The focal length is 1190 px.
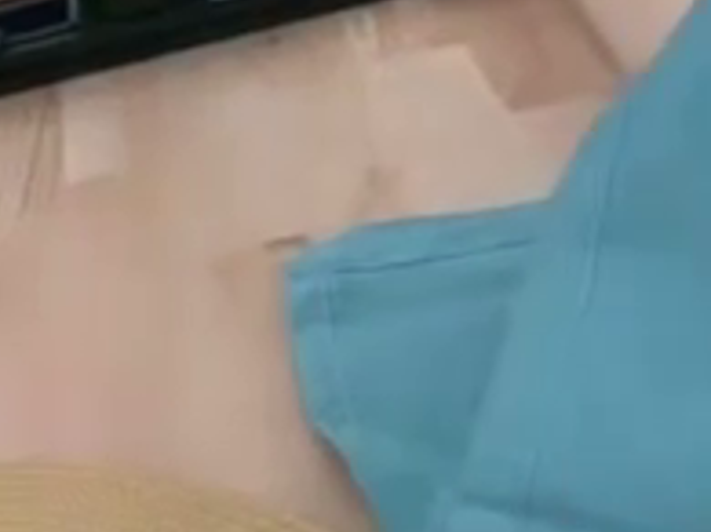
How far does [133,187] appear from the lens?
48.7 cm

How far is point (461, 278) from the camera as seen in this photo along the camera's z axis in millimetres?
407

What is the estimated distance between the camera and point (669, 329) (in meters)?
0.275

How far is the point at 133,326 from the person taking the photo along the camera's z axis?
1.354 feet

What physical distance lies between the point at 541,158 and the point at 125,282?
0.525 feet

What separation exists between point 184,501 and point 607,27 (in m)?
0.301

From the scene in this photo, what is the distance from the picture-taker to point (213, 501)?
339 millimetres

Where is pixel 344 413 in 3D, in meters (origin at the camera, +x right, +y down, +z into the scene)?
(-0.004, 0.045, 0.363)

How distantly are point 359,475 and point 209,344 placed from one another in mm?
85

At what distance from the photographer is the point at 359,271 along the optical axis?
0.416 m

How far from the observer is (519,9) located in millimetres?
565

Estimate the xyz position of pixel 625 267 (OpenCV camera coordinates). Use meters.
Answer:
(0.060, 0.001, 0.290)

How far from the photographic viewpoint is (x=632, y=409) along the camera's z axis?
26.5cm

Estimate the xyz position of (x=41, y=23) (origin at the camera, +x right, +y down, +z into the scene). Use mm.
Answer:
(-161, -124, 601)

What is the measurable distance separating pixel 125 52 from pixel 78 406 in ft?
0.804

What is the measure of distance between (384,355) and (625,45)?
207 mm

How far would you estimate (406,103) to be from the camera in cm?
51.1
